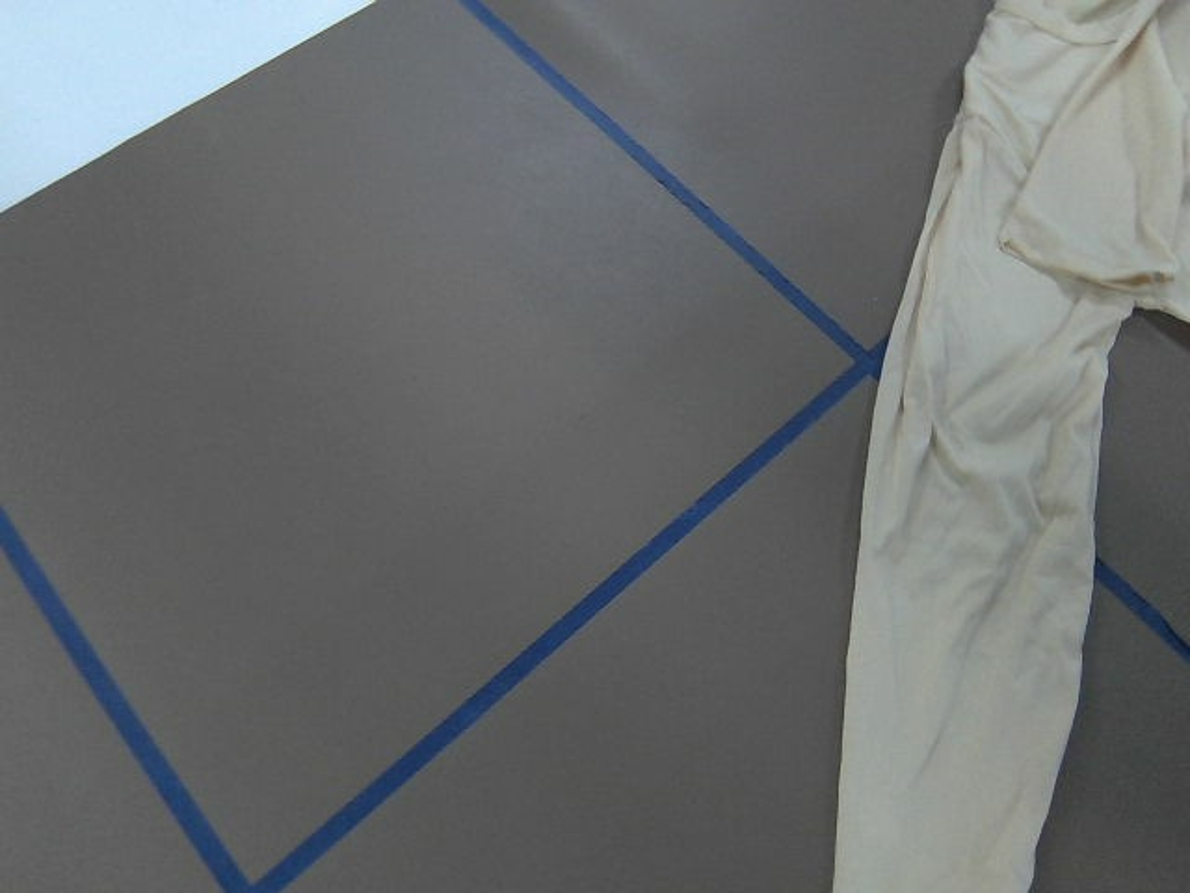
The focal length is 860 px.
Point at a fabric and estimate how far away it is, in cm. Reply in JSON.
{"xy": [1055, 233], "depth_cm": 51.9}
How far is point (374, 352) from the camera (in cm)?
47.2
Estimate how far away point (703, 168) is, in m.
0.529
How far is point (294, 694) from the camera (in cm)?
40.2
